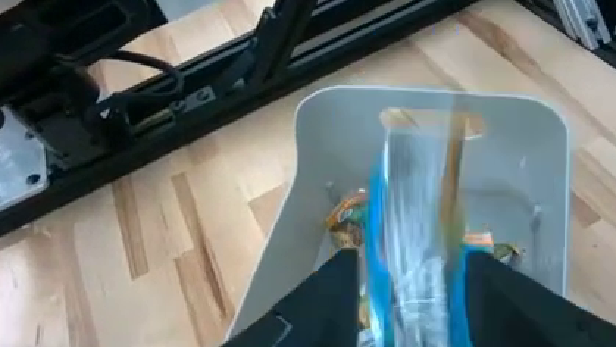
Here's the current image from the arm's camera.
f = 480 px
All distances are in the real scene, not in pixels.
- pixel <8, 238> distance from pixel <332, 65>: 27 centimeters
- pixel <503, 178> distance from pixel <119, 315>: 24 centimeters
- pixel <96, 156> distance from pixel <554, 171>: 31 centimeters
- viewer distance to pixel <554, 171>: 21 centimeters
- pixel <8, 238> depth: 37 centimeters
- estimated depth of pixel <503, 178>: 26 centimeters
